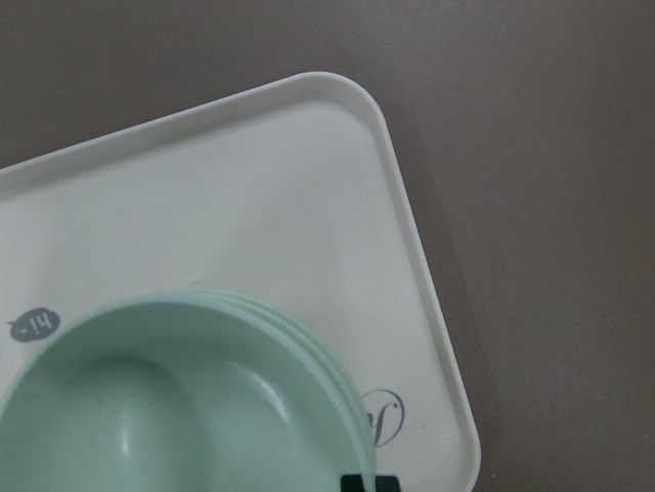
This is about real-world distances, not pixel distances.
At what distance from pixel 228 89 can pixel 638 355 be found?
0.240 meters

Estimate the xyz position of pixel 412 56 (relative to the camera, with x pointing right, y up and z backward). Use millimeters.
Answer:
(42, 94, -237)

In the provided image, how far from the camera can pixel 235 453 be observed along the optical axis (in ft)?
0.678

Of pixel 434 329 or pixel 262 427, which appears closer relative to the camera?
pixel 262 427

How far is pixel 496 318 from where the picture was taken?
23.1 cm

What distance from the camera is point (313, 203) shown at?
0.779 ft

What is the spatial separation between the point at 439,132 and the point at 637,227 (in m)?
0.105

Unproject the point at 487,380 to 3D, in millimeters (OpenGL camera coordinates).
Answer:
(77, -66, -230)

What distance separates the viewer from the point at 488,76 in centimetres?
23.4

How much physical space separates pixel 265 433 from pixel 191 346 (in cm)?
4.9

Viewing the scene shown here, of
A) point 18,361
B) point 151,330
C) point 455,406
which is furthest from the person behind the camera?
point 18,361

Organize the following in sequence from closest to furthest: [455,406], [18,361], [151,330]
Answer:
[151,330] → [455,406] → [18,361]

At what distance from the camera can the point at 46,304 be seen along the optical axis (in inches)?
9.75

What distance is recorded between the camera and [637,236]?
22.6 cm

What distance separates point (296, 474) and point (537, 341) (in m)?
0.129

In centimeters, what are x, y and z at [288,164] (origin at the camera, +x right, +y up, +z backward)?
(-2.1, 4.0, -23.9)

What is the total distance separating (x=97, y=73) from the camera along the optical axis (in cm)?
25.0

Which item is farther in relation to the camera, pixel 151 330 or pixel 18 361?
pixel 18 361

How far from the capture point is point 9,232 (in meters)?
0.250

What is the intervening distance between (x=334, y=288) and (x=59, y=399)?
12.8 centimetres

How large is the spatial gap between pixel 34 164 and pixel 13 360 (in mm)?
103

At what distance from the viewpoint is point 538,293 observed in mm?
229

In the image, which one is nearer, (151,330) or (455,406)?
(151,330)
